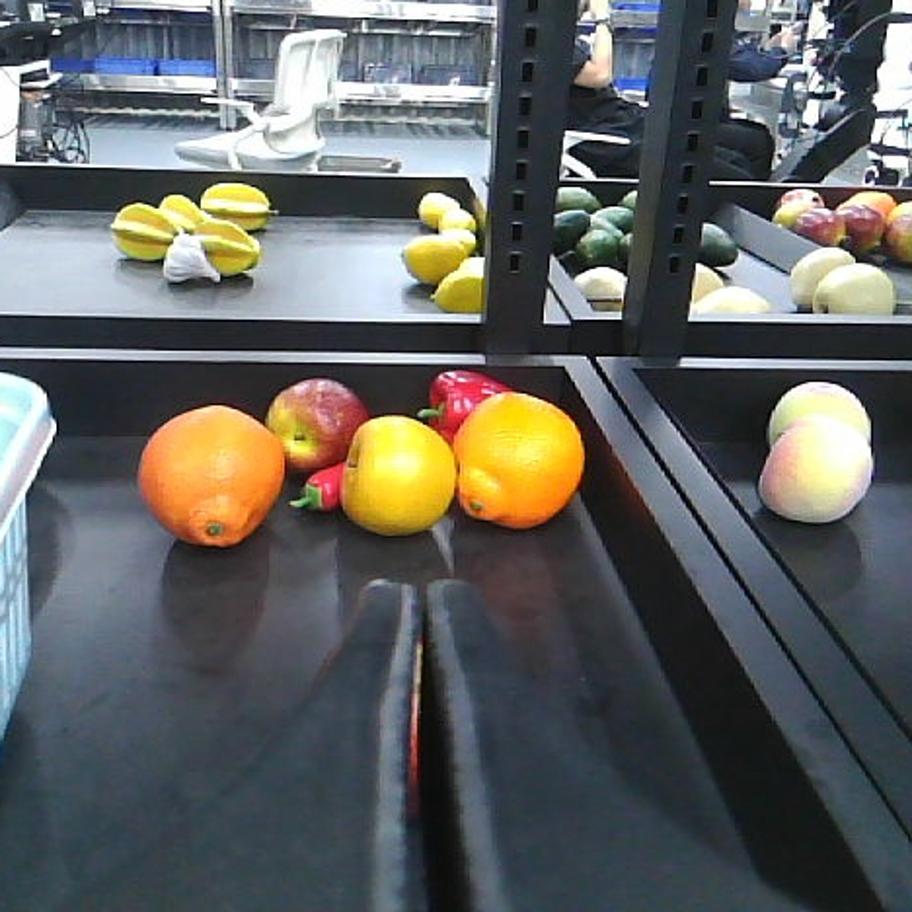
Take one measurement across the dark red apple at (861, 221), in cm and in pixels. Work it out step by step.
True span ≈ 7.0 cm
Edge pixels: (858, 204), (867, 250)
Span in the image = √((867 − 858)² + (250 − 204)²) = 47 px
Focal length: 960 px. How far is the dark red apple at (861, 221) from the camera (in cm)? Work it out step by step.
Depth = focal length × true span / span in the image = 960 × 7.0 / 47 = 143.0 cm
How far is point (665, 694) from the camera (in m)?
0.53
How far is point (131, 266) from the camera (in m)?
1.28
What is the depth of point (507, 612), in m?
0.60
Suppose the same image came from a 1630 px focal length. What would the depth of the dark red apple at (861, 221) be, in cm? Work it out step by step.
Depth = focal length × true span / span in the image = 1630 × 7.0 / 47 = 242.8 cm
